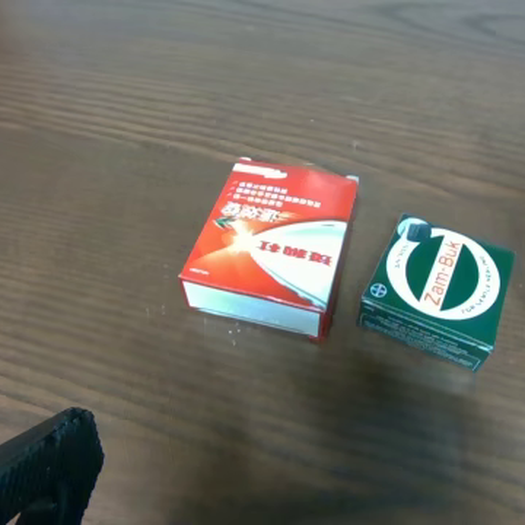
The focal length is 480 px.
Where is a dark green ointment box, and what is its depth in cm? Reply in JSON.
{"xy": [436, 286], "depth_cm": 22.7}
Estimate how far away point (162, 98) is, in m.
0.353
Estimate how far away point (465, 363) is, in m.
0.226
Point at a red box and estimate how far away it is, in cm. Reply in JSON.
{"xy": [258, 276], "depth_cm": 22.2}
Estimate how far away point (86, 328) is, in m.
0.234
